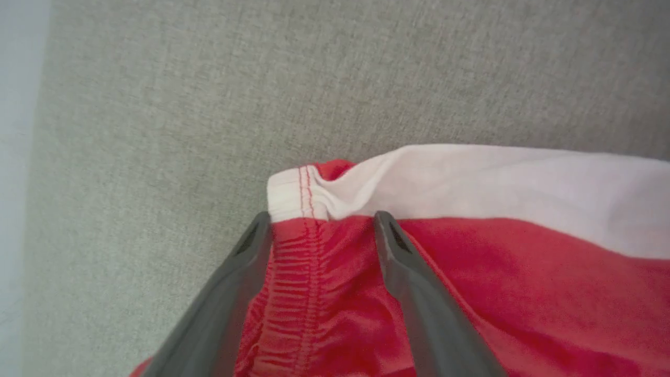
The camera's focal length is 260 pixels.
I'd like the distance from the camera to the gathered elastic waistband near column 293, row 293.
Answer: 99 millimeters
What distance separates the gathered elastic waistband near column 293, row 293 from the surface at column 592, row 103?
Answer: 140 millimeters
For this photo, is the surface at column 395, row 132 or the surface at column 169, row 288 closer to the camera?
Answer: the surface at column 395, row 132
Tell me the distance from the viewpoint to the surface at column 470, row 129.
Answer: 104 millimeters
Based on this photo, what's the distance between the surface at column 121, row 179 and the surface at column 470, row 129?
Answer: 181 millimeters
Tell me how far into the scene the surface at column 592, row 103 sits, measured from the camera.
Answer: 97 millimeters
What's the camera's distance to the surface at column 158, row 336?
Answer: 147 millimeters
